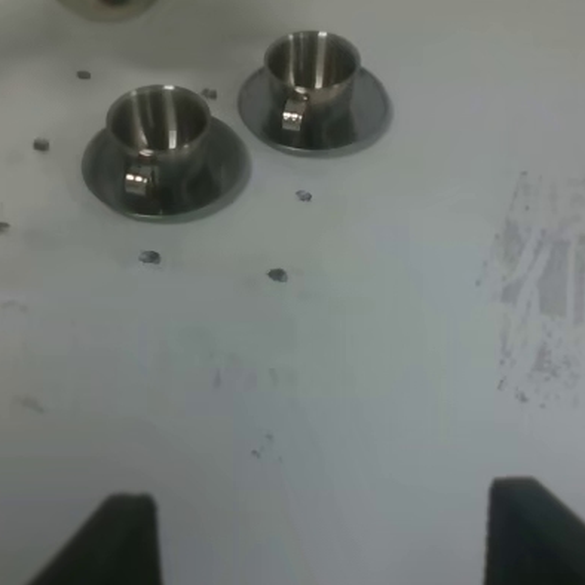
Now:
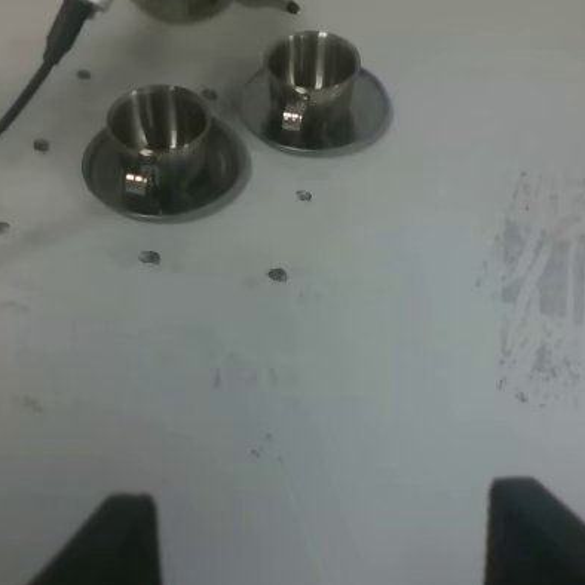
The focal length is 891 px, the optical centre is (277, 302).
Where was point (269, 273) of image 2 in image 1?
[269, 274]
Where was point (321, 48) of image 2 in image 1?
[321, 47]
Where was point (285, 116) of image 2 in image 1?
[285, 116]
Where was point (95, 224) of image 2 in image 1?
[95, 225]
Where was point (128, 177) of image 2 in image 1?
[128, 177]
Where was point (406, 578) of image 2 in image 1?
[406, 578]
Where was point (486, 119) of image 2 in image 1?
[486, 119]
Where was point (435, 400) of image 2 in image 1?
[435, 400]
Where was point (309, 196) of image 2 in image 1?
[309, 197]
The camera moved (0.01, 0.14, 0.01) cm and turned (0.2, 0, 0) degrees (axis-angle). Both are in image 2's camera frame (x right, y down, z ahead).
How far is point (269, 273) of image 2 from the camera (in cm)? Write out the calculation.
Same point in image 1: (269, 274)
Lens distortion: small
Corrected for the turn = (269, 274) rotated by (-0.2, 0, 0) degrees = (269, 277)
Parallax in y = 277 - 273 = 4 px, too small to triangulate
Estimated depth ≈ 47.5 cm
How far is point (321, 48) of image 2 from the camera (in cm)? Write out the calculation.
Same point in image 1: (321, 47)
Lens distortion: small
Corrected for the turn = (321, 47) rotated by (-0.2, 0, 0) degrees = (321, 50)
Parallax in y = 50 - 48 = 2 px, too small to triangulate
Estimated depth ≈ 54.8 cm
